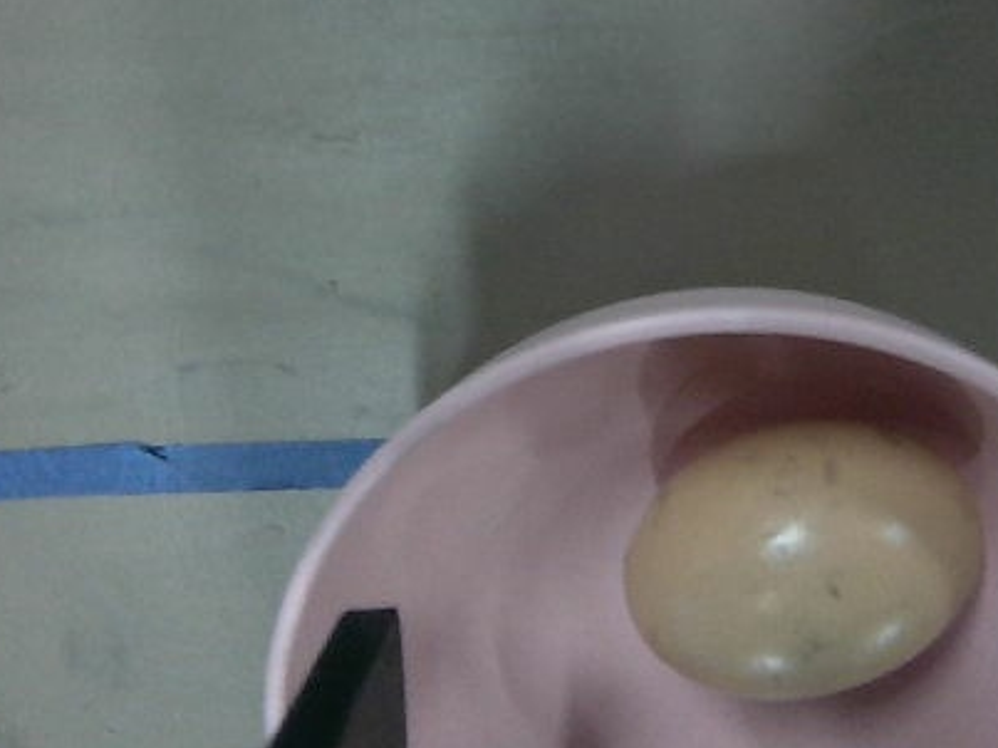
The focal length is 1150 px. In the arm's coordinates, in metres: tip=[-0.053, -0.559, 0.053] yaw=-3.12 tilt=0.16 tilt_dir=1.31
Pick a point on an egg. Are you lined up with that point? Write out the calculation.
Egg: at (801, 558)
Spot straight below the gripper: (729, 543)
Gap right in the image ≈ 0.012 m
Gap up in the image ≈ -0.001 m
Image right, in the arm's axes = (cos(yaw), sin(yaw)) = (cos(-3.12), sin(-3.12)) = (-1.000, -0.022)
Image up, in the arm's axes = (-sin(yaw), cos(yaw)) = (0.022, -1.000)
Move = gap right × image right + gap up × image up = 0.012 × (-1.000, -0.022) + (-0.001) × (0.022, -1.000) = (-0.012, 0.001) m
Target = tip + move = (-0.053, -0.559) + (-0.012, 0.001) = (-0.065, -0.558) m
Distance to move = √((-0.012)² + 0.001²) = 0.012 m
Lined up (within 0.02 m)? 0.012 < 0.02, so yes
